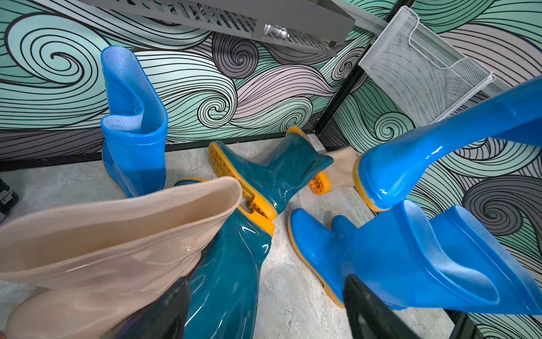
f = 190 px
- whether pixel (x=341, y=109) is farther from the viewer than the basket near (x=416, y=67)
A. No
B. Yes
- B.
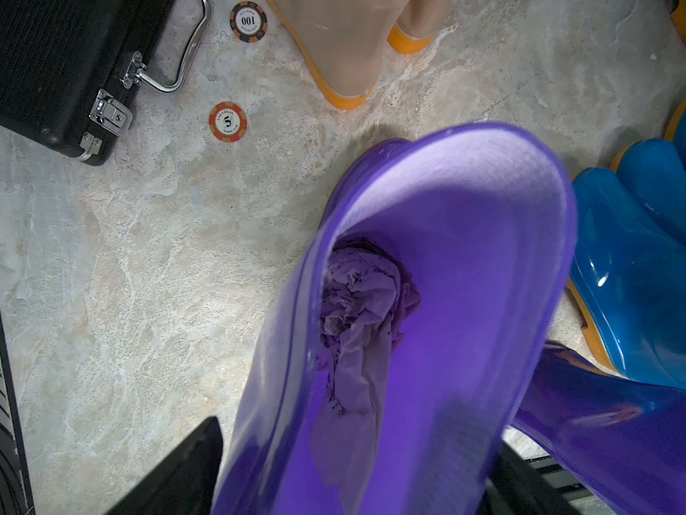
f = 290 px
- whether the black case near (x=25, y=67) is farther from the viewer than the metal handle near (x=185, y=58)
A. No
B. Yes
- A.
